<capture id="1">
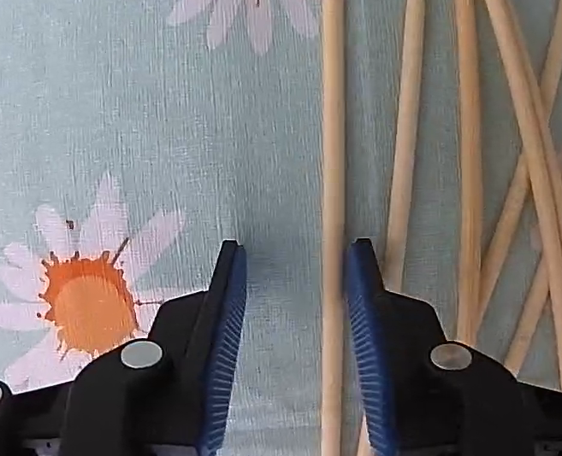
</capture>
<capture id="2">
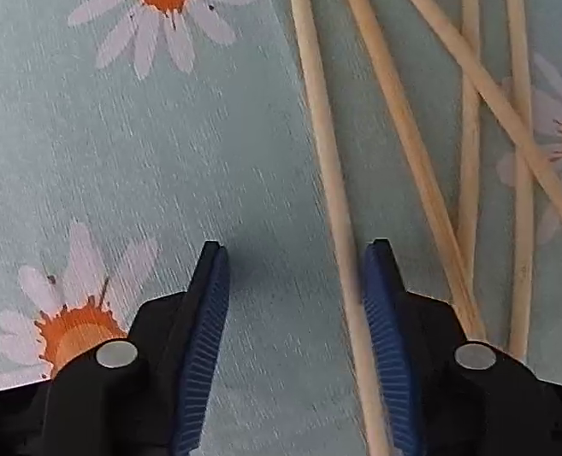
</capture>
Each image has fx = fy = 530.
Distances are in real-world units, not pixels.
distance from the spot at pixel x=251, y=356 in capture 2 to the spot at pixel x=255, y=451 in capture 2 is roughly 3 centimetres
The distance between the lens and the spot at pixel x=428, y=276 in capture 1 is 14 centimetres.
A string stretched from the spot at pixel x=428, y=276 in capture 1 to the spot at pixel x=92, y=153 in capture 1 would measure 9 centimetres.
